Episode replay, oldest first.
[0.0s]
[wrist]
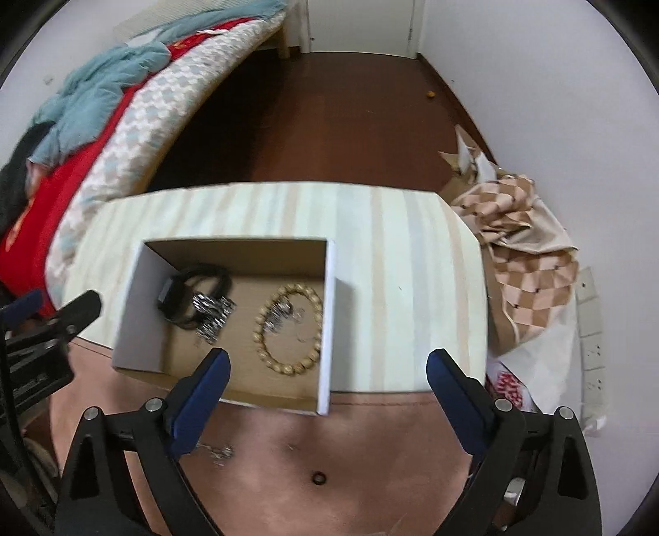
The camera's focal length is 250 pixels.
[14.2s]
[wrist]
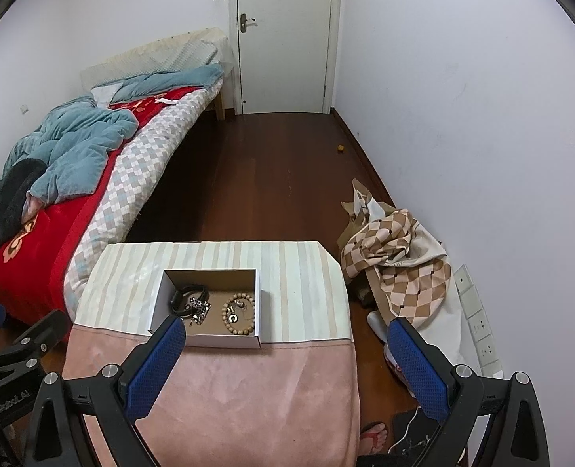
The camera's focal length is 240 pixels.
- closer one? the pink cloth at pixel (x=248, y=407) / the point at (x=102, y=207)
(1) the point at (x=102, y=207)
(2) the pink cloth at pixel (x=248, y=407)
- (2)
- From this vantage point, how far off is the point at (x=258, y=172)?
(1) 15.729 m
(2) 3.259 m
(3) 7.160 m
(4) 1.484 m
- (4)
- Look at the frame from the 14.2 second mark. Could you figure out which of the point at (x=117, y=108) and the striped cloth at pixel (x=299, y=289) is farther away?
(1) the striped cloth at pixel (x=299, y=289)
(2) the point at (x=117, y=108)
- (2)
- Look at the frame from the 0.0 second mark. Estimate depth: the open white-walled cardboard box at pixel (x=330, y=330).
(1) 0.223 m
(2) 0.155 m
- (2)
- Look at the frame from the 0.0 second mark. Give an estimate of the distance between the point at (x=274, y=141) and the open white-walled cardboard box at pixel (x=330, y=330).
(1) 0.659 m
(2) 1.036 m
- (2)
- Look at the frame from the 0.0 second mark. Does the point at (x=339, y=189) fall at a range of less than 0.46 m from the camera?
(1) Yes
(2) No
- (1)
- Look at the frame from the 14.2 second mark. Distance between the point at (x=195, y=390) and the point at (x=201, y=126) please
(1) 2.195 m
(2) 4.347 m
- (1)
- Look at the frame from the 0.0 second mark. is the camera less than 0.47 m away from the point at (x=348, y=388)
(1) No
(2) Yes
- (2)
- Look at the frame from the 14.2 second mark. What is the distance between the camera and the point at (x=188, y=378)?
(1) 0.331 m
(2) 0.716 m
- (1)
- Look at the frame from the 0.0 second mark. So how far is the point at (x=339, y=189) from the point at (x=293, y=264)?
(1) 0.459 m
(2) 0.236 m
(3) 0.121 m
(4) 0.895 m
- (3)
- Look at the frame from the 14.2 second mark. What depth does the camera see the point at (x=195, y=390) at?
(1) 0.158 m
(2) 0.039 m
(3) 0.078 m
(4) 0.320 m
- (4)
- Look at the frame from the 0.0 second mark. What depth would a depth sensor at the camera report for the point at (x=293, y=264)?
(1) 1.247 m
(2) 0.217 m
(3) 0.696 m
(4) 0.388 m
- (2)
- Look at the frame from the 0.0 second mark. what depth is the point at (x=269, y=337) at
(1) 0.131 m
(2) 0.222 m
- (2)
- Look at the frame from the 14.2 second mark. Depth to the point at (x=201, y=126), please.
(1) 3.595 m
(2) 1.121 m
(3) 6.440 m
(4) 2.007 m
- (4)
